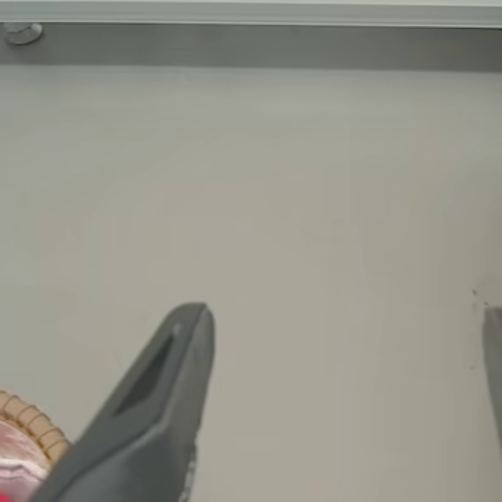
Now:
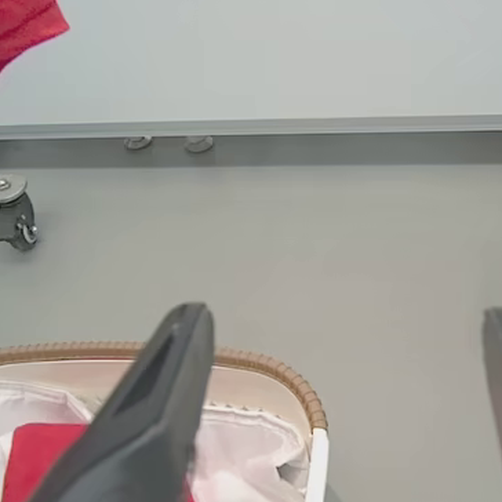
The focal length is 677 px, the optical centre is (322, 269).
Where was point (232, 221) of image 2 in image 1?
[56, 142]
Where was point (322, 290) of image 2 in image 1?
[166, 241]
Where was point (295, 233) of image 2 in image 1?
[139, 160]
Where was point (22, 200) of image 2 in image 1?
out of view
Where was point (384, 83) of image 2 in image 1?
out of view
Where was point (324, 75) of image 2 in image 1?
out of view
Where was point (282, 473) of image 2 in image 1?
out of view
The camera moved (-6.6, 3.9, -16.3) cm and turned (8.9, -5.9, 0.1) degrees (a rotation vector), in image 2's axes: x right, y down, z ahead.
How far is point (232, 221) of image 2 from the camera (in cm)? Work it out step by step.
In image 1: (56, 142)
Lens distortion: small
Without the rotation = (56, 142) rotated by (-8.9, 5.9, -0.1) degrees = (137, 252)
Parallax in x = 137 - 232 = -95 px
Pixels from centre = 137 - 322 = -185 px
Depth = (focal length × move right - pixels from centre × move ahead) / parallax = (677 × (-6.6) - (-185) × (-16.3)) / (-95) = (-4468.2 - 3015.5) / (-95) = -7483.7 / (-95) = 78.8 cm
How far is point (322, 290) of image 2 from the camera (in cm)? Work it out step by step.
In image 1: (166, 241)
Lens distortion: small
Without the rotation = (166, 241) rotated by (-8.9, 5.9, -0.1) degrees = (237, 346)
Parallax in x = 237 - 322 = -85 px
Pixels from centre = 237 - 322 = -85 px
Depth = (focal length × move right - pixels from centre × move ahead) / parallax = (677 × (-6.6) - (-85) × (-16.3)) / (-85) = (-4468.2 - 1385.5) / (-85) = -5853.7 / (-85) = 68.9 cm
